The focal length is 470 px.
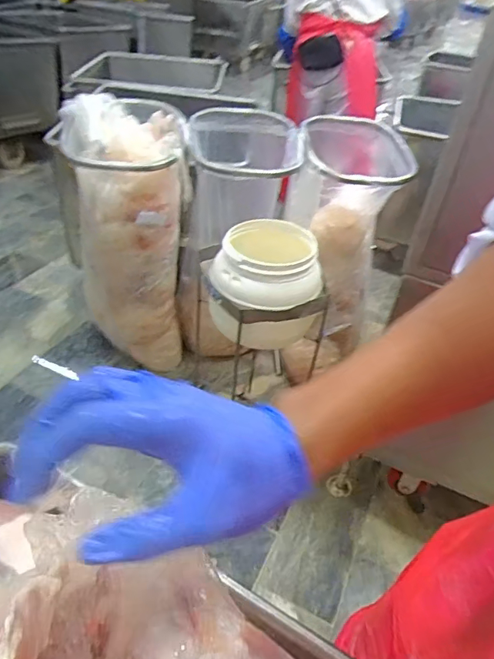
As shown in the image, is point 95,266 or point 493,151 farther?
point 95,266

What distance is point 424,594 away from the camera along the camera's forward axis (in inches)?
16.25

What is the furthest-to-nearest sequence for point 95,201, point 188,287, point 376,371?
point 188,287 > point 95,201 > point 376,371

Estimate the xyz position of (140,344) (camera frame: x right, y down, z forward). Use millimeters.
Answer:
(-357, 50, 1578)

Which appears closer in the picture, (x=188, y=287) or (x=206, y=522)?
(x=206, y=522)

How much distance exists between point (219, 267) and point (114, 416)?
2.837 ft

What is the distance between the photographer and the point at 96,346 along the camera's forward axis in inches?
69.70

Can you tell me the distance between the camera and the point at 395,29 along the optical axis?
218.5cm

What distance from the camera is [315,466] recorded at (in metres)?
0.265

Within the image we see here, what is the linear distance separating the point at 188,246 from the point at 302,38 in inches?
45.48

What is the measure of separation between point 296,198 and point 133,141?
1.512 ft

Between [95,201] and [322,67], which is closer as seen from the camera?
[95,201]

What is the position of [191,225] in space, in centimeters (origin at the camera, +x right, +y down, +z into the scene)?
(-18.5, -34.3, 156.2)

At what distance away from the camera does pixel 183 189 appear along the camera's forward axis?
4.080 feet

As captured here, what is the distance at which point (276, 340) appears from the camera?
1.131 metres

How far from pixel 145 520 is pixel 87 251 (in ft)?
3.924

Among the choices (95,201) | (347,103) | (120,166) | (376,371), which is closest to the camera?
(376,371)

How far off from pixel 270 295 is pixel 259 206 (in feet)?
1.936

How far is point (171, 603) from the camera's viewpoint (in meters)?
0.287

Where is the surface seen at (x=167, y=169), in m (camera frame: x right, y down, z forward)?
(-0.197, -0.396, 1.168)

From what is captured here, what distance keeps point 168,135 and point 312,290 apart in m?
0.605

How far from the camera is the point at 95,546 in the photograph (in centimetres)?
21.4

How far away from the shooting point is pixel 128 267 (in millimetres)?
1350
